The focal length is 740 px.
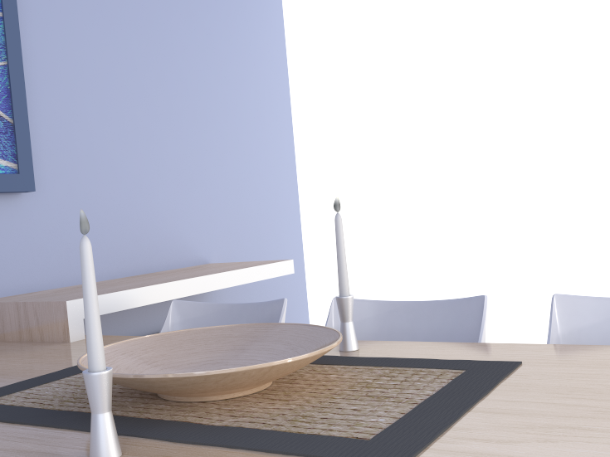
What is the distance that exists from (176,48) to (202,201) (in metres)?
0.71

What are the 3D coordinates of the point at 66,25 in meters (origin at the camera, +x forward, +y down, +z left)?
(2.79, -0.78, 0.91)

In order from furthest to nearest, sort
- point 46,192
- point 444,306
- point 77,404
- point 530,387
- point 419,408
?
point 46,192 > point 444,306 > point 77,404 > point 530,387 > point 419,408

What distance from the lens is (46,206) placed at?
2645mm

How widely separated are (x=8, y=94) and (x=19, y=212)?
0.41m

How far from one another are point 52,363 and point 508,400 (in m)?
1.13

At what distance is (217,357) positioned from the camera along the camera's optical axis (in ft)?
4.98

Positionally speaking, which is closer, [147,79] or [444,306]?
[444,306]

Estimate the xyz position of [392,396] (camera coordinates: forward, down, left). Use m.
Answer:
(1.22, 0.28, -0.14)

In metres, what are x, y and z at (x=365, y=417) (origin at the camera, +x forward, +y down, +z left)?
(1.10, 0.28, -0.09)

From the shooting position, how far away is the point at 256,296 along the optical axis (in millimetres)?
3787

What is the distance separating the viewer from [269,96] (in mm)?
4018

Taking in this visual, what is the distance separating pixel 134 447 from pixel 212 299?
243 cm

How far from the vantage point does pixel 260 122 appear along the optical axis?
12.9 feet

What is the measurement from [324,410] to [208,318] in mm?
1229

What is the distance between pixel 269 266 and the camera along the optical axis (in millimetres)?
3060

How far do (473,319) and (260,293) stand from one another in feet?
6.72

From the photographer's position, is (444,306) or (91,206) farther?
(91,206)

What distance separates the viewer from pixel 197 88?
347 cm

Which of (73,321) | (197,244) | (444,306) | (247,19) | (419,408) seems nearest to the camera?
(419,408)

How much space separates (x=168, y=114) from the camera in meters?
3.27

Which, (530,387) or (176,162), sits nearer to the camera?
(530,387)

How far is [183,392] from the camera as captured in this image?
1218 mm
